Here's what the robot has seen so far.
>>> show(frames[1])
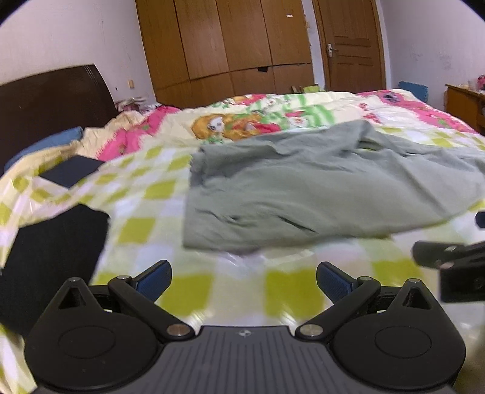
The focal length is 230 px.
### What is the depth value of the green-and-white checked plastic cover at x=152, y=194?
Roughly 383 millimetres

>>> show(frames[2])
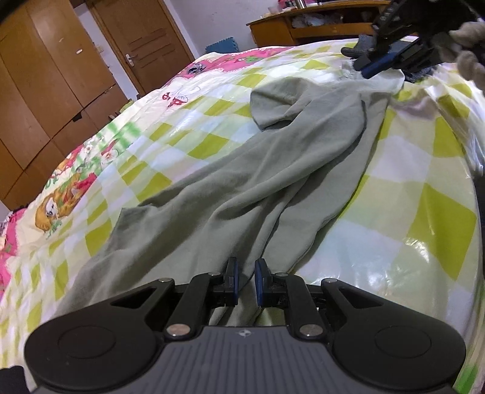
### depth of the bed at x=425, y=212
Roughly 124 millimetres

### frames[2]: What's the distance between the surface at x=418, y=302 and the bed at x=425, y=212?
Roughly 67 millimetres

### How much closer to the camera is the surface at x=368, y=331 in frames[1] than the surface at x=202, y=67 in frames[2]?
1002 millimetres

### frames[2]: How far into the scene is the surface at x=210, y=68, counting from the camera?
Roughly 954 millimetres

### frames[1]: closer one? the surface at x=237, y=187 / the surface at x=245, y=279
The surface at x=245, y=279

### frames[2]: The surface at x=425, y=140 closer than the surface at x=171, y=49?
Yes

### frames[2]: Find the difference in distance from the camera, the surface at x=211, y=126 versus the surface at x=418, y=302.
Roughly 290 millimetres

